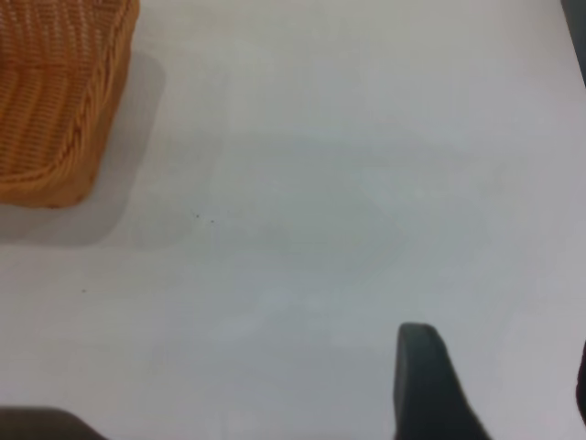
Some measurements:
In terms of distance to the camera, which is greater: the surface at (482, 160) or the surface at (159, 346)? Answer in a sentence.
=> That would be the surface at (482, 160).
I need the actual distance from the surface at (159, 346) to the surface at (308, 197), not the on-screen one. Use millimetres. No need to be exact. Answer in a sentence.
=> The distance is about 172 mm.
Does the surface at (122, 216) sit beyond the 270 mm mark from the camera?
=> Yes
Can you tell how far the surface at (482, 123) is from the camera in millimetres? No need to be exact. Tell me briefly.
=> Somewhere near 519 mm.
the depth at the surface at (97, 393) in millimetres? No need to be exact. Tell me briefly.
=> 402 mm or so.
